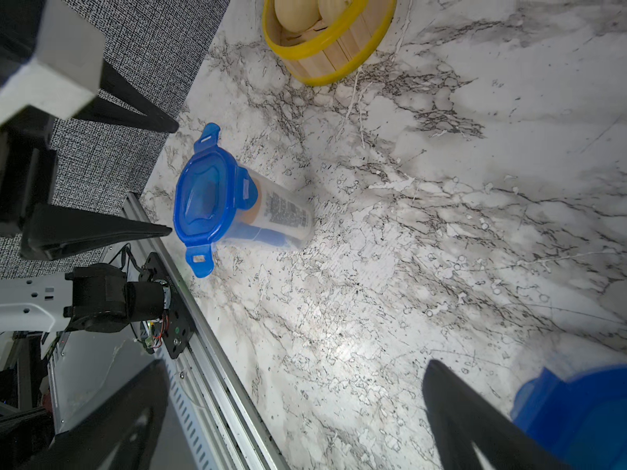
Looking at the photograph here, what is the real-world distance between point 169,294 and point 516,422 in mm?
480

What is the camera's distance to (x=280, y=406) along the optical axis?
1.053 ft

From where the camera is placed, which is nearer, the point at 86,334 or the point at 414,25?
the point at 414,25

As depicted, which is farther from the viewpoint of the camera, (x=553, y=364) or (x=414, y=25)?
(x=414, y=25)

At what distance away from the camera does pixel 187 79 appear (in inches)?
23.50

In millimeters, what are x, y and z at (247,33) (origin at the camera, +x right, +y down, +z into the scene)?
(-123, -351, 473)

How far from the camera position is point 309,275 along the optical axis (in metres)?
0.33

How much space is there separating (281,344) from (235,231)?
174 millimetres

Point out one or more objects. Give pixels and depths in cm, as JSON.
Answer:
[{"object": "toiletry kit", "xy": [284, 210], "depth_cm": 27.6}]

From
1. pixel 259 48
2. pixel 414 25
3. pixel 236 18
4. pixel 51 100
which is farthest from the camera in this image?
pixel 236 18

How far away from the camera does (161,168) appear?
56.7 centimetres

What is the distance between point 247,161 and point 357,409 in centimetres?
34.8

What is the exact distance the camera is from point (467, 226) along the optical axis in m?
0.25

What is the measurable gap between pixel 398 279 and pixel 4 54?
286 millimetres

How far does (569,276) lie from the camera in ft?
0.69

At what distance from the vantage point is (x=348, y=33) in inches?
11.52

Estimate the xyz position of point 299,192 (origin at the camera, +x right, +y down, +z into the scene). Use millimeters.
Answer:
(-20, -54, 354)

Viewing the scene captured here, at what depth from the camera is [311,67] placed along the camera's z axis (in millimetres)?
330
